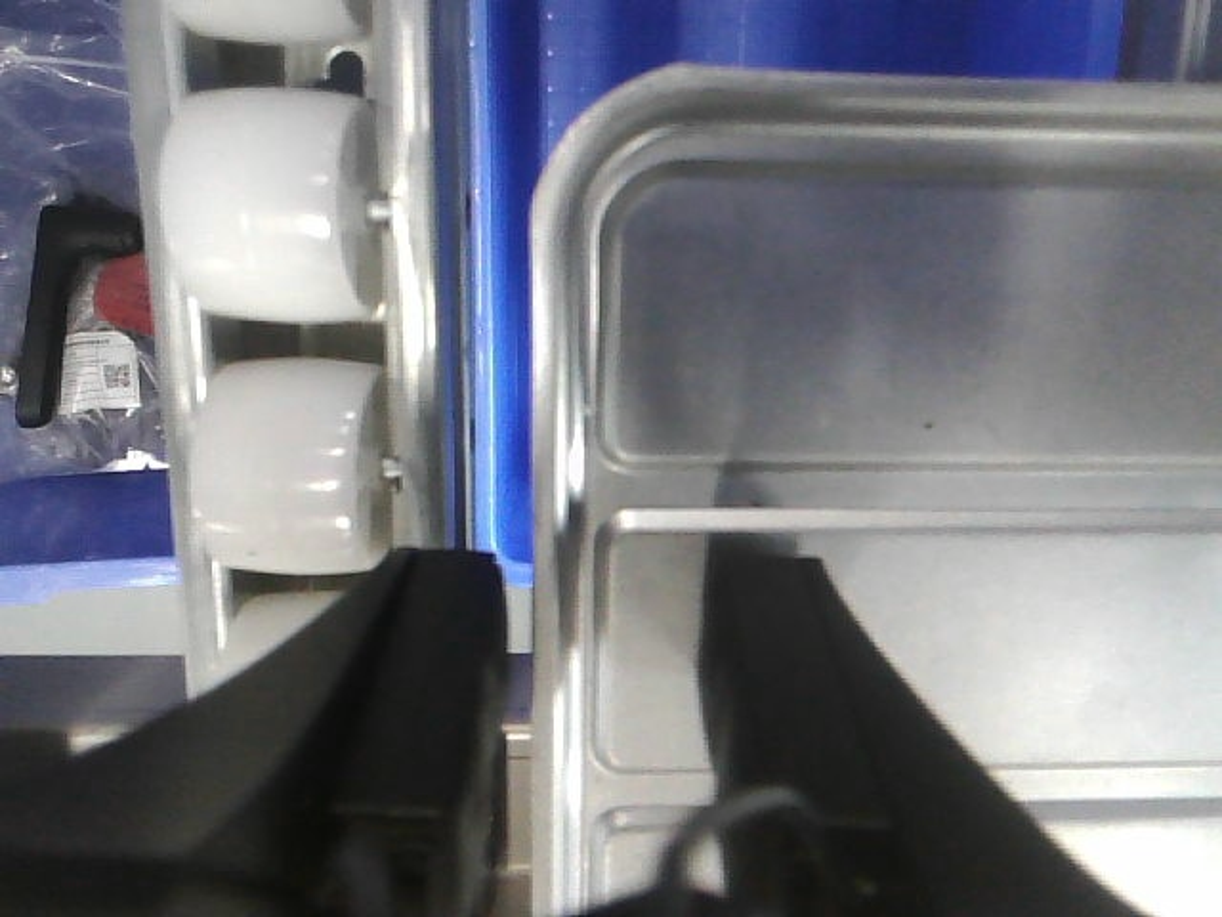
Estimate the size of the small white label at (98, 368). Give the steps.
Physical size ≈ 4.6 cm
Edges: (97, 333), (100, 408)
Size in pixels = √((100 − 97)² + (408 − 333)²) = 75 px
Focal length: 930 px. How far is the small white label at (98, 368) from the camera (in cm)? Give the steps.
Distance from the camera = focal length × physical size ÷ size in pixels = 930 × 4.6 ÷ 75 = 57.0 cm
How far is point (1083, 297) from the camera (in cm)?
11.7
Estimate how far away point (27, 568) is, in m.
0.549
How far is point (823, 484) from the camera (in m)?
0.121
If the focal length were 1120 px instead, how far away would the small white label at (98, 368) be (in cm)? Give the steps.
Distance from the camera = focal length × physical size ÷ size in pixels = 1120 × 4.6 ÷ 75 = 68.7 cm
